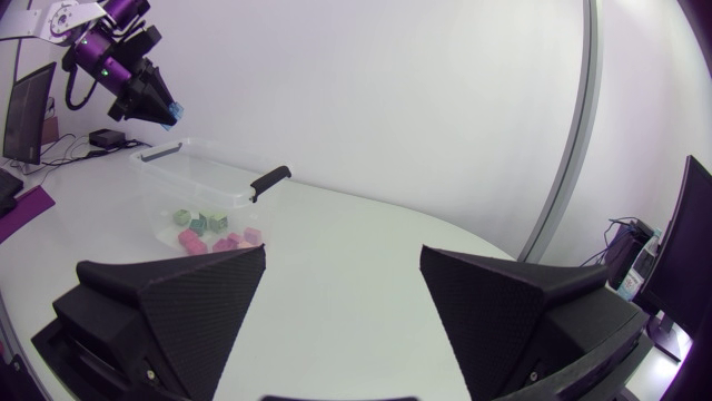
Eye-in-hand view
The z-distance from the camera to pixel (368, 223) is 0.67 meters.
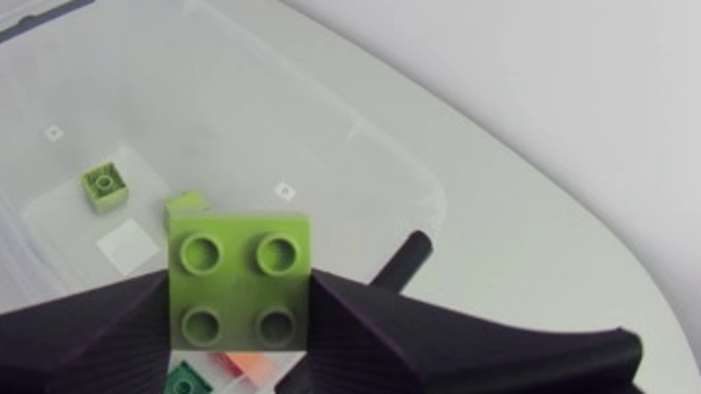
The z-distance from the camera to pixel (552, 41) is 0.49 meters.
